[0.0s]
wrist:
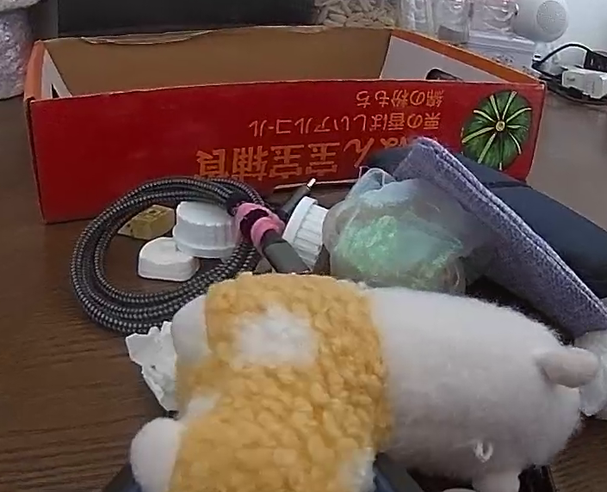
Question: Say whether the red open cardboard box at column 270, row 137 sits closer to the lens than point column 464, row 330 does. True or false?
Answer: False

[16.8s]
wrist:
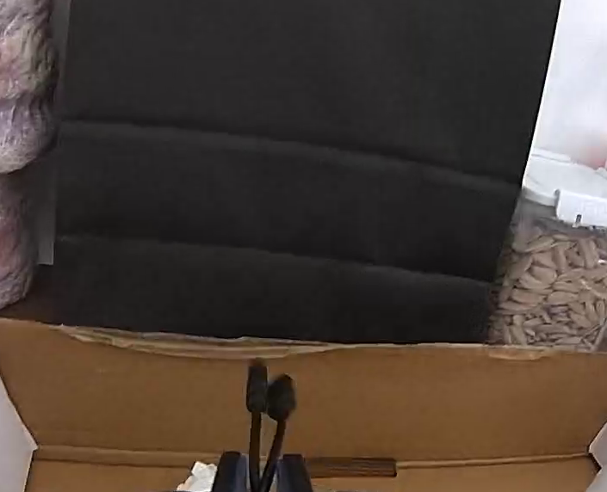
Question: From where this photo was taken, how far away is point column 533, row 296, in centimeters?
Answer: ~38.8 cm

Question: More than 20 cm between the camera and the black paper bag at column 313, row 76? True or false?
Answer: True

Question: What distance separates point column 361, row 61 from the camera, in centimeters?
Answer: ~32.3 cm

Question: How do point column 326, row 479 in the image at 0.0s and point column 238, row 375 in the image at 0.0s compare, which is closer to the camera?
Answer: Point column 326, row 479 in the image at 0.0s

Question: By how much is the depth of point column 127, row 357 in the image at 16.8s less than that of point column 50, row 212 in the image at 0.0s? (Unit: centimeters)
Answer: 8.5 cm

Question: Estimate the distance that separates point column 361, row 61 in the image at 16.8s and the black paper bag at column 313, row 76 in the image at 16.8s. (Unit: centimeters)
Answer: ~2.6 cm

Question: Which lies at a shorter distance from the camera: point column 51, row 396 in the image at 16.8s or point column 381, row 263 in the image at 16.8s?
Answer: Point column 51, row 396 in the image at 16.8s

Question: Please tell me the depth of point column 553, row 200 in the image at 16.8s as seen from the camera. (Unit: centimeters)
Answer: ~35.5 cm

